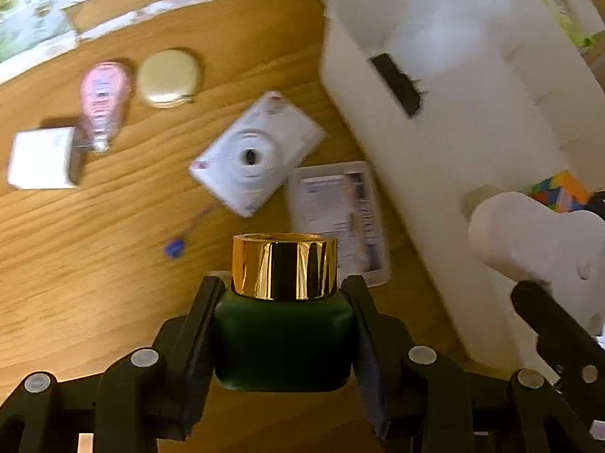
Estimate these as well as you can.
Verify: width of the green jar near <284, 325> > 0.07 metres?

No

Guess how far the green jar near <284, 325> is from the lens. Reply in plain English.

About 0.088 metres from the camera.

